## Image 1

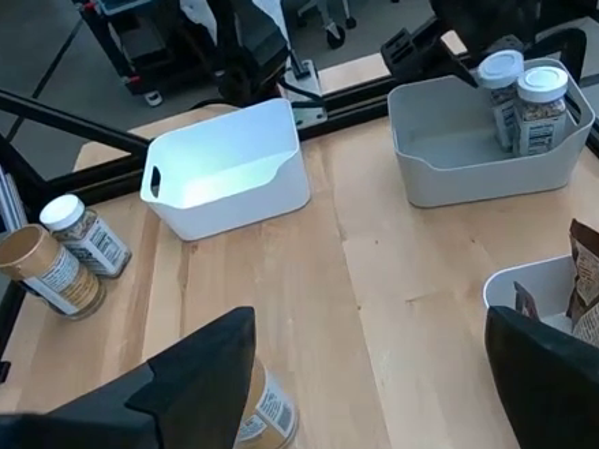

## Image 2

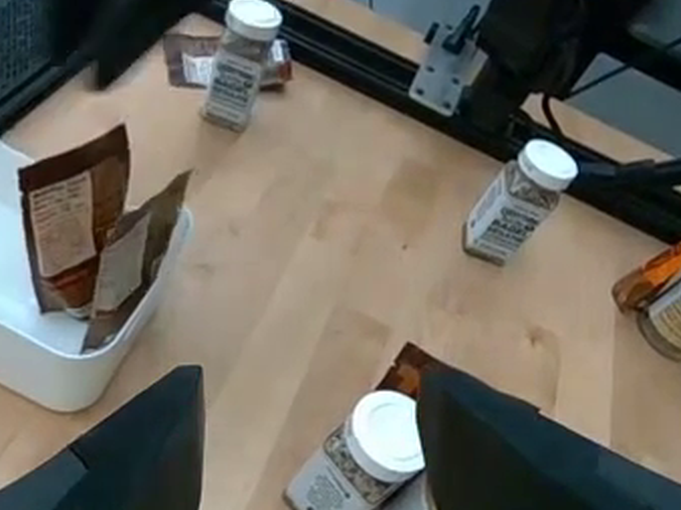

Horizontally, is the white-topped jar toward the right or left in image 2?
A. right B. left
A

